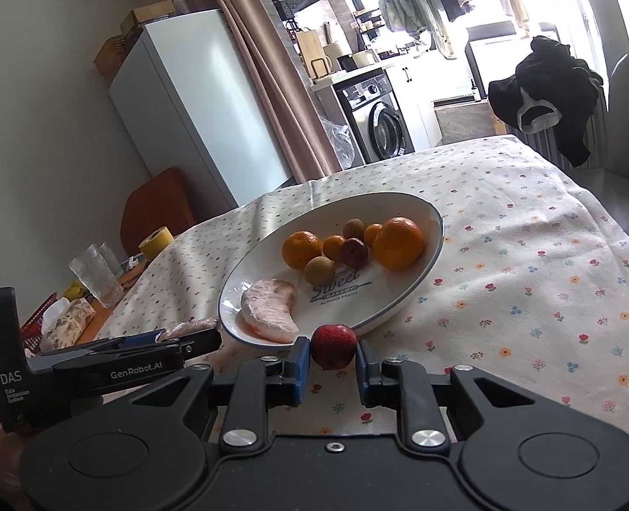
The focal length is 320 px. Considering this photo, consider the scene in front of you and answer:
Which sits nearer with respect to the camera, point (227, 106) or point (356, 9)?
point (227, 106)

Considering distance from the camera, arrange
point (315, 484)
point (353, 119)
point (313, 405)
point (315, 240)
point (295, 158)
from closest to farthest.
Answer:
point (315, 484), point (313, 405), point (315, 240), point (295, 158), point (353, 119)

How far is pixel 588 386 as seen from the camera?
11.0cm

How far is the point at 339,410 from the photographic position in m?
0.177

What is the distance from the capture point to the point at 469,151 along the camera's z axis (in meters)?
0.410

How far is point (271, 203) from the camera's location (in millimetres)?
552

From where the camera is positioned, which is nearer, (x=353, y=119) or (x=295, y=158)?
(x=295, y=158)

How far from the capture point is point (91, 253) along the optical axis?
0.524 meters

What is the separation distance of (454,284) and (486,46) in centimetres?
263.3

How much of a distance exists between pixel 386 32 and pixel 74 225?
2.632 meters

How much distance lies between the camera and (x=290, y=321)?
0.806 feet

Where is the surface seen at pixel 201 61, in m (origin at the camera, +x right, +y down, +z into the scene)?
(-0.430, -0.722, 0.983)

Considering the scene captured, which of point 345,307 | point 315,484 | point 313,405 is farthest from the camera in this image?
point 345,307

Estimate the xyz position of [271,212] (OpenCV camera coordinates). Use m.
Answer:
(-0.070, -0.069, 0.515)

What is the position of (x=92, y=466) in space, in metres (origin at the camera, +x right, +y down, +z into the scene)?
(-0.042, 0.038, 0.039)

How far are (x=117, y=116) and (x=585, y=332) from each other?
167.9 cm

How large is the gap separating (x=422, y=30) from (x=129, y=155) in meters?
1.799

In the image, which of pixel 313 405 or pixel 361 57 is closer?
pixel 313 405

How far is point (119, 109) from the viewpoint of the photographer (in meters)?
1.179

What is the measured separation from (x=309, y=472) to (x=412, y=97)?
8.221 ft

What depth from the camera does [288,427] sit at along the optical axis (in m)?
0.180

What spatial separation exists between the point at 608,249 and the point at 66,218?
1.567m

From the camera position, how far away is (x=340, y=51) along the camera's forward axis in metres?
1.829
